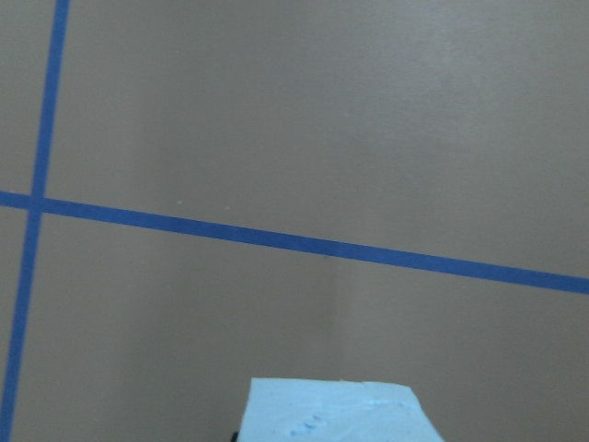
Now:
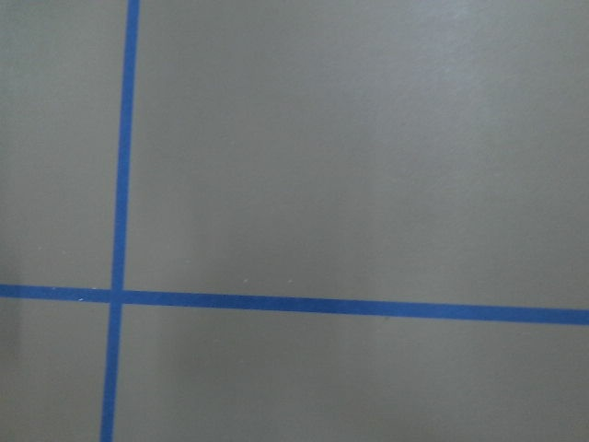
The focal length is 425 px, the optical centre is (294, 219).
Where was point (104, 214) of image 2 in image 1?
[31, 112]
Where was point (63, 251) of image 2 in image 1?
out of view
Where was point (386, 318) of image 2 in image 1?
[324, 256]
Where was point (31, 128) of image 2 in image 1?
out of view
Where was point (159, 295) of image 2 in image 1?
[84, 207]
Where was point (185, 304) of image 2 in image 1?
[112, 220]
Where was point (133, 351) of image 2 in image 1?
[49, 264]
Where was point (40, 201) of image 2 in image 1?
out of view
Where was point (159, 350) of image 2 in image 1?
[78, 266]
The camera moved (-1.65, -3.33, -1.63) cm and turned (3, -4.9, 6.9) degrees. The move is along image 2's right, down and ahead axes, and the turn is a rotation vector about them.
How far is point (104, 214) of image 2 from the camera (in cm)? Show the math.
In image 1: (31, 112)
Lens distortion: small
Corrected for the turn = (31, 112) rotated by (-3, 4.9, -6.9) degrees = (72, 168)
Disparity in y = 168 - 214 = -46 px
Pixels from centre = 168 - 219 = -51 px
Depth = (focal length * move down - pixels from centre * move ahead) / disparity = (425 * (-3.33) - (-51) * (-1.63)) / (-46) = (-1415.25 - 83.13) / (-46) = -1498.38 / (-46) = 32.6 cm
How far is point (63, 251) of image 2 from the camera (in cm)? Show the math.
In image 1: out of view, so can't triangulate
Depth ~ 32.9 cm
